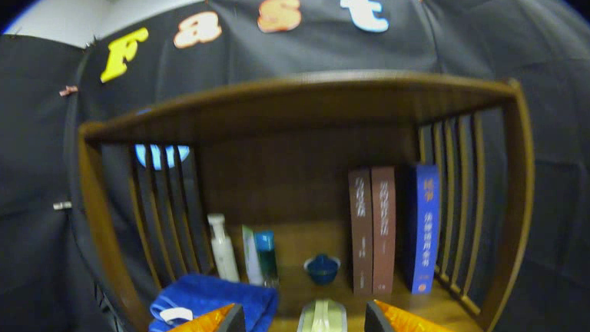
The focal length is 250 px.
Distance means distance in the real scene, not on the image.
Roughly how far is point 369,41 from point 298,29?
0.306 m

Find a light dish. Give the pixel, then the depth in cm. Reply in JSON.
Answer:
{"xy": [322, 325], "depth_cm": 26.8}

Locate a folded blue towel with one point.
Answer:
(211, 304)

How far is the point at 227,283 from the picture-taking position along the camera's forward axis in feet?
1.224

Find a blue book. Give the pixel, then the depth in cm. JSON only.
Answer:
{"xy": [424, 227], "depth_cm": 36.2}

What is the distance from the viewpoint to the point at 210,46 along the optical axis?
0.958 m

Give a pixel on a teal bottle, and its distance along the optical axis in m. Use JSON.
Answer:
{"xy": [266, 256], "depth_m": 0.456}

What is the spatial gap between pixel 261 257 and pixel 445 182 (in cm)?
39.0

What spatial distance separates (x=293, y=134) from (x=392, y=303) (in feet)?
1.477

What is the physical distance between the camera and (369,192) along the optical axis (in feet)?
1.285

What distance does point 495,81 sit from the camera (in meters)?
0.670

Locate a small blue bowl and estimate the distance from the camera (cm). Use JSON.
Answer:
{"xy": [322, 269], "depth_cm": 45.0}

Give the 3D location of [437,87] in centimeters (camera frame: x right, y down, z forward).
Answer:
(14.2, -9.9, 21.7)

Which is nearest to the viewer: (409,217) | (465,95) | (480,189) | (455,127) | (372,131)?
(465,95)

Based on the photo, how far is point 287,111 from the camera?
327 mm

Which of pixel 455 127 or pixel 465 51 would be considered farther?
pixel 465 51

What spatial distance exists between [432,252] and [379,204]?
13.7cm

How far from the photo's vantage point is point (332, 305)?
0.320m

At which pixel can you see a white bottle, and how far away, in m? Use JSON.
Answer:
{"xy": [223, 247], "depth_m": 0.467}

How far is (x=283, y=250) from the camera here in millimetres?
563

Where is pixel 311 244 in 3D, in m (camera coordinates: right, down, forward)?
(0.038, 0.208, 0.555)

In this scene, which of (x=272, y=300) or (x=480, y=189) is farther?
(x=272, y=300)

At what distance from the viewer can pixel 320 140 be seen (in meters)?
0.564
